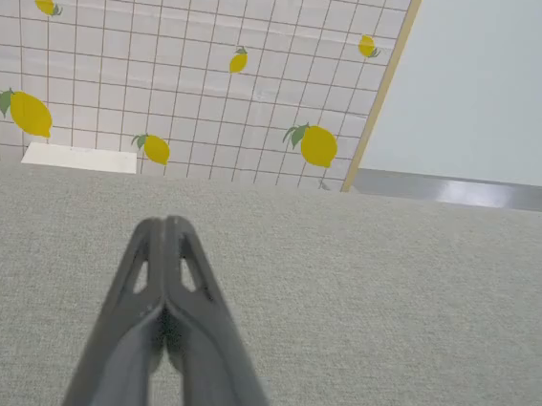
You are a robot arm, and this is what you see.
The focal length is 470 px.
Measure the straight-line distance from the surface at (x=218, y=251) to the surface at (x=0, y=87). Measure in centimeters. That's roughly 69.6 centimeters.
What's the 3D distance the surface at (x=37, y=332) to the surface at (x=3, y=224) in centimeters? It's about 11.4 centimeters.
Can you tell if the surface at (x=207, y=195) is more than 20 centimeters away from the camera? Yes
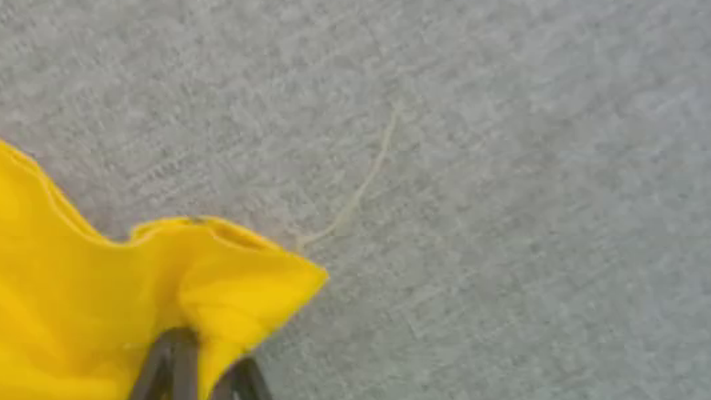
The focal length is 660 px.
Measure the straight-line distance from the surface at (x=511, y=99) to the surface at (x=235, y=315). Measure in centimeters. That's roughly 5.4 centimeters.
What's the 3D distance the surface at (x=663, y=236) to the surface at (x=256, y=66) in centimeters? It's about 7.0 centimeters.
Can you tell if the surface at (x=440, y=236) is more than 30 centimeters away from the camera? No
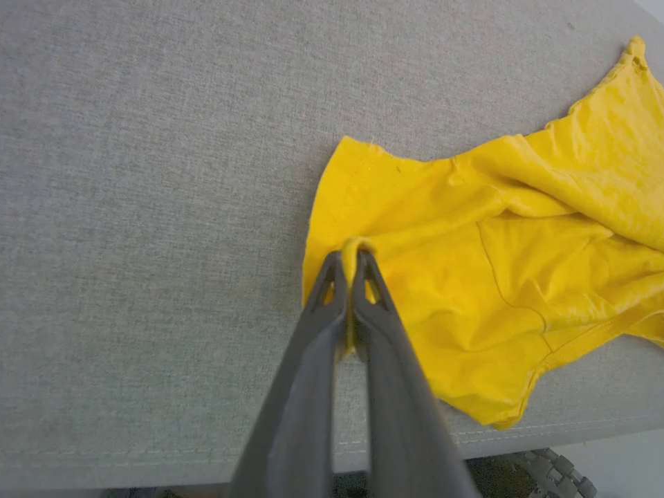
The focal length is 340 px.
Measure the straight-line distance from the surface at (x=162, y=74) to the surface at (x=58, y=456). Measure in centimeters. That's roughly 16.0 centimeters.
What's the 3D distance the surface at (x=126, y=241) to the surface at (x=152, y=428) in centimeters? It's about 7.6 centimeters.
Can you tell if the surface at (x=152, y=428) is more than 8.6 centimeters away from the camera? Yes
